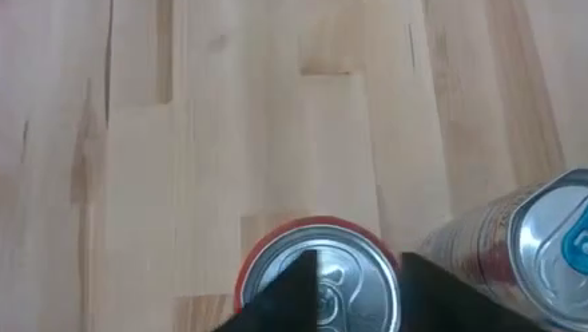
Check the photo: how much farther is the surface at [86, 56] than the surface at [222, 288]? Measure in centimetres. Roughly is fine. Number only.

5

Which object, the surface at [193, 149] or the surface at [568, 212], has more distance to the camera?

surface at [193, 149]

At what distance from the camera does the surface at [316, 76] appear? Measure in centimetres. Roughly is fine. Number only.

30

